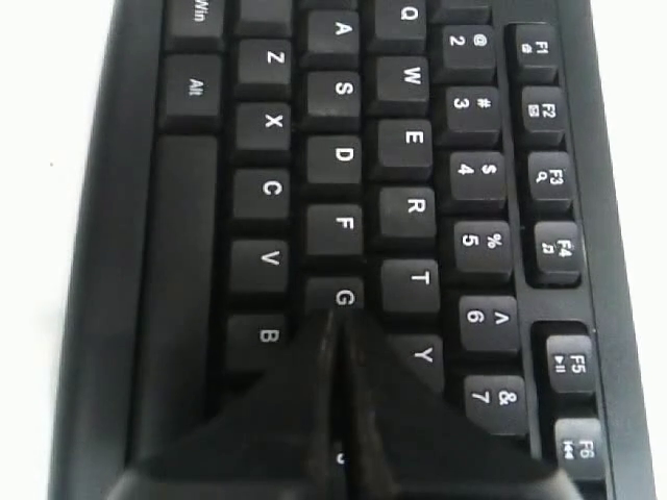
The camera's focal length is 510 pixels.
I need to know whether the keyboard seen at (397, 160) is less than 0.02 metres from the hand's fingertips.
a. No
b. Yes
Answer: a.
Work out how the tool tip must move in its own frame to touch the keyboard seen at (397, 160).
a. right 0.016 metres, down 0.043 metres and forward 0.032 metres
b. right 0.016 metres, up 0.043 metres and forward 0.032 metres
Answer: b.
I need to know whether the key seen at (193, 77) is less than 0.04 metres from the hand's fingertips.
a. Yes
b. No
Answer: b.
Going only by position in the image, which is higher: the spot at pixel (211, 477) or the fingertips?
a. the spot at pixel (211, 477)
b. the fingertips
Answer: b.
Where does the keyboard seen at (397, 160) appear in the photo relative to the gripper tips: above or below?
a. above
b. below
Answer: a.
